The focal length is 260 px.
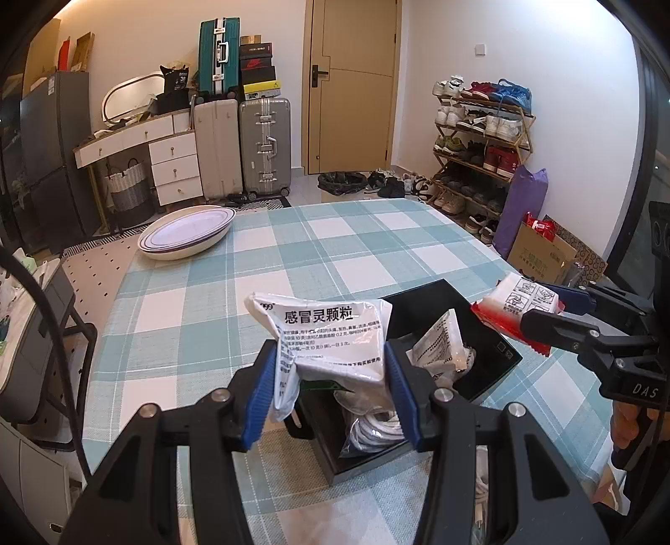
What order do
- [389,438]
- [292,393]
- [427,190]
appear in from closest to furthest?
[292,393], [389,438], [427,190]

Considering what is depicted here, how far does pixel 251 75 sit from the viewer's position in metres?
1.282

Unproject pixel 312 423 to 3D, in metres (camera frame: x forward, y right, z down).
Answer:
(0.136, -0.013, 0.086)

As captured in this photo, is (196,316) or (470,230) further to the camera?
(470,230)

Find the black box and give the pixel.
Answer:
(481, 330)

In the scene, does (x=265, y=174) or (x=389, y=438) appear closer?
(x=389, y=438)

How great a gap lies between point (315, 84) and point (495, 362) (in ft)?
7.660

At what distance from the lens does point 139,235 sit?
4.477 ft

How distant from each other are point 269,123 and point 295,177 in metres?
0.757

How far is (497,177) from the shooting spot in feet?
3.809

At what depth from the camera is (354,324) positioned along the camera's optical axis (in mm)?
128

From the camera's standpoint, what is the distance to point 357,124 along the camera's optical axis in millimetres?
2090

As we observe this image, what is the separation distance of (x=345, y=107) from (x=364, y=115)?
21.9 centimetres

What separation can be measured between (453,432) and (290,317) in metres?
0.092

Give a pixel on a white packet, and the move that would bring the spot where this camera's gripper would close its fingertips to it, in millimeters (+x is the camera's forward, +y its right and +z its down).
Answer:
(327,335), offset (-6, -3, -7)

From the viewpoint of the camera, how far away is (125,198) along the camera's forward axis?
4.298ft

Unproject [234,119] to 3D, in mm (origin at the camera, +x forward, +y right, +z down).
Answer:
(1346, -644, -1030)

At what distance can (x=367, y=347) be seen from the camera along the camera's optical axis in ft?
0.393

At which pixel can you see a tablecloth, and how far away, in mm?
(335,247), 430 mm

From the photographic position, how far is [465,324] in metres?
0.226
